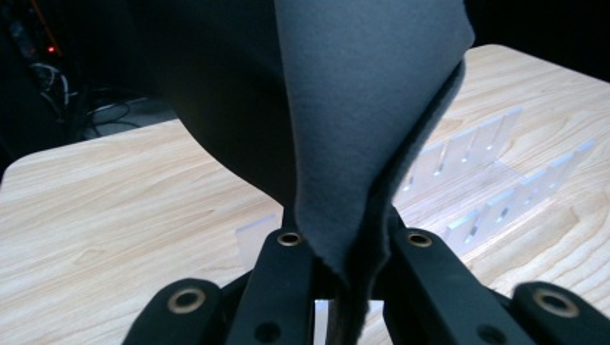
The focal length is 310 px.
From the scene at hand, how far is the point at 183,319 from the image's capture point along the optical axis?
5.3 cm

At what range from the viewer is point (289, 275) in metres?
0.064

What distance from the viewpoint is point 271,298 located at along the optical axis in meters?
0.058

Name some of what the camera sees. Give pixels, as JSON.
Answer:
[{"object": "plain dark grey felt-like cloth", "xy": [374, 108]}]

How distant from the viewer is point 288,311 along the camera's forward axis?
5.5 cm

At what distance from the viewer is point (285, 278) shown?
0.063 meters

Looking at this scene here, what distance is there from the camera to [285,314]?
0.054 meters
